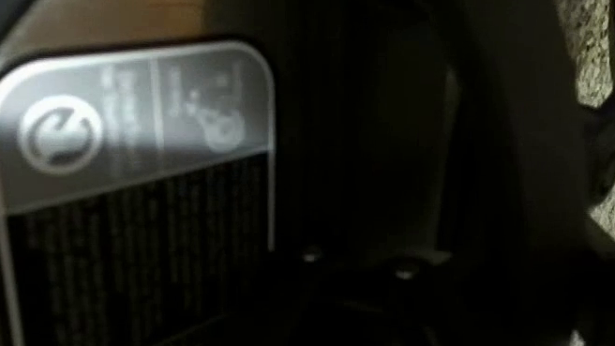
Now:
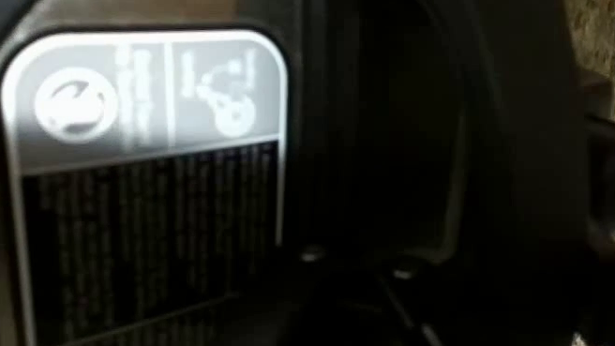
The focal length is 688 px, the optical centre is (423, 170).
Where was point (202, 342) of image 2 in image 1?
on the gripper
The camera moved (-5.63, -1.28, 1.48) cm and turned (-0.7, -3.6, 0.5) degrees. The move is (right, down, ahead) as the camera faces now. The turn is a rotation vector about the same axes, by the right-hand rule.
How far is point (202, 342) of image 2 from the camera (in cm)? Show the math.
Match in image 1: it moves with the camera, so can't triangulate
Estimated depth ≈ 10.3 cm
